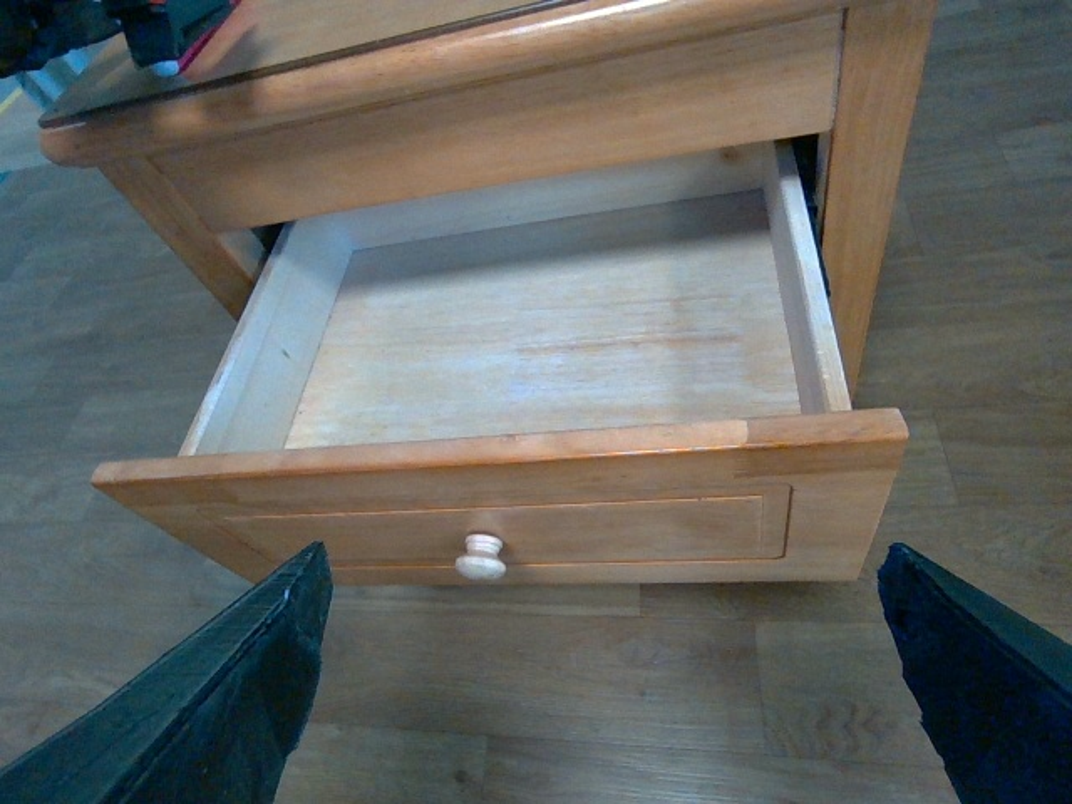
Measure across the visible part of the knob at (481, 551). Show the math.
True size ~ 2.2 cm
Opposite edges: (481, 535), (481, 580)
Size in pixels = 580 - 535 = 45 px
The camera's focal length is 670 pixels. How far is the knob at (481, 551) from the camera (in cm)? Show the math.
Distance = focal length * true size / size in pixels = 670 * 2.2 / 45 = 32.8 cm
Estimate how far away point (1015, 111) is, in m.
0.857
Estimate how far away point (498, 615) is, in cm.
65.9
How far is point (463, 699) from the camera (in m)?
0.620
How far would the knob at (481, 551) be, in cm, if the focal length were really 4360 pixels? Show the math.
Distance = focal length * true size / size in pixels = 4360 * 2.2 / 45 = 213.2 cm
